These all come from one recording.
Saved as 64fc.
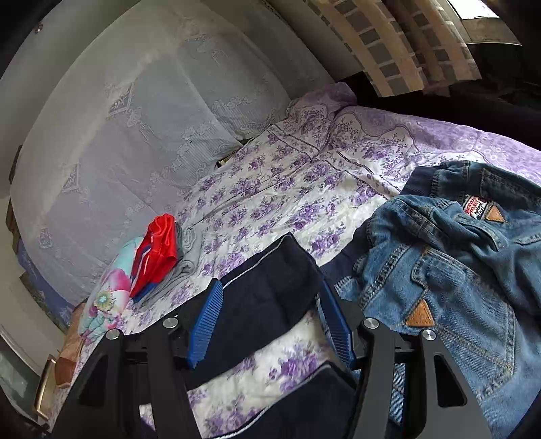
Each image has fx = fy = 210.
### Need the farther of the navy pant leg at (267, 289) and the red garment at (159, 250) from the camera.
red garment

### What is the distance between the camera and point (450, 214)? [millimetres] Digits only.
134

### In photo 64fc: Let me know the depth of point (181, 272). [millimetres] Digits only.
476

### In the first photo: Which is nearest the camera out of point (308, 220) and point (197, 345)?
point (197, 345)

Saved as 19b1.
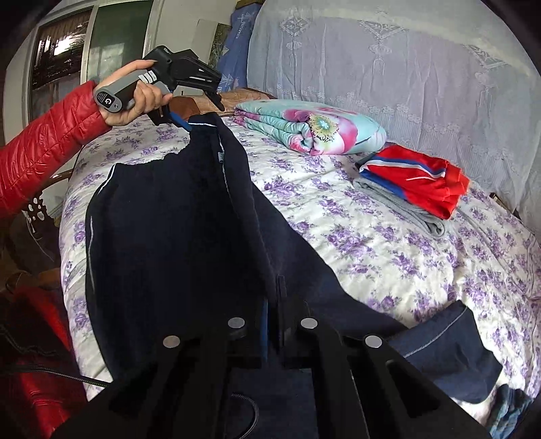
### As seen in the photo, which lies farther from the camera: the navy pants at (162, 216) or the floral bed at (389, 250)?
floral bed

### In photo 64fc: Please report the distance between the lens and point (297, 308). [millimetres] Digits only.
211

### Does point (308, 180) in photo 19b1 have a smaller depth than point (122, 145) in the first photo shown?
Yes.

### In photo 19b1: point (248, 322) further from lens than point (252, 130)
No.

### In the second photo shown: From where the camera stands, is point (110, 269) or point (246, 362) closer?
point (246, 362)

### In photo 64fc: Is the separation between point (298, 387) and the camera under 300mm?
Yes.

